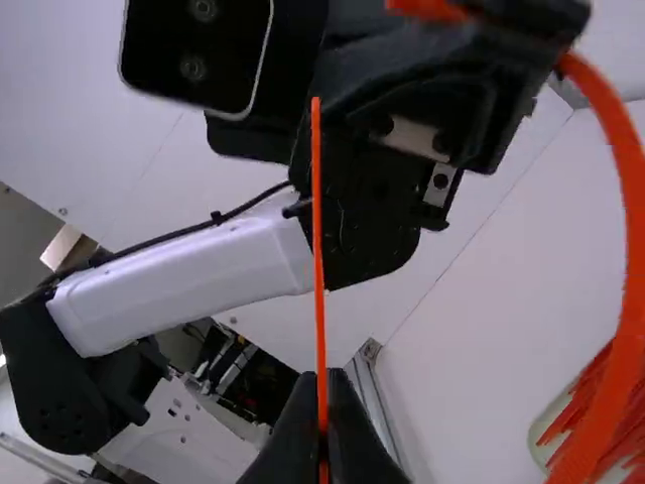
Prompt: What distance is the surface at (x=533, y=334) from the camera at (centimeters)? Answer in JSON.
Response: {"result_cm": 51.8}

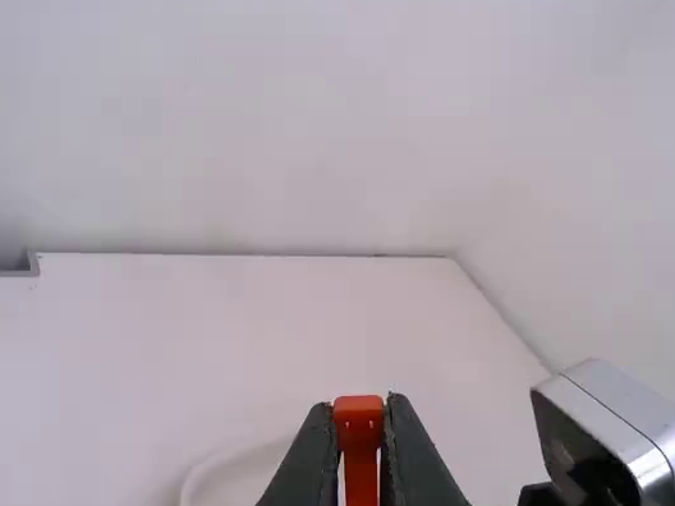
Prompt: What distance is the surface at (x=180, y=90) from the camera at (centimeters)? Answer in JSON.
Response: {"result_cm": 46.9}

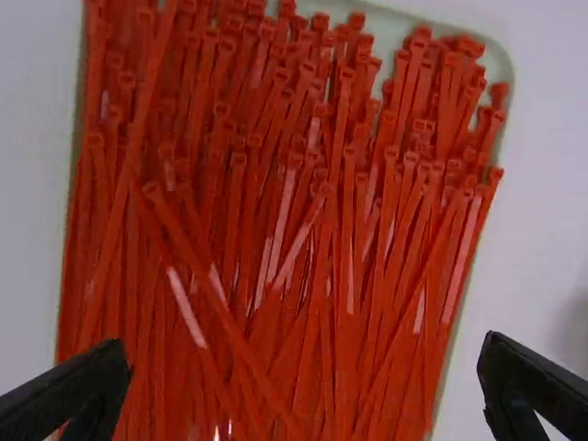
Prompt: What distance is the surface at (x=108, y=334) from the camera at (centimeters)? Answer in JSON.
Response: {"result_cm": 21.4}

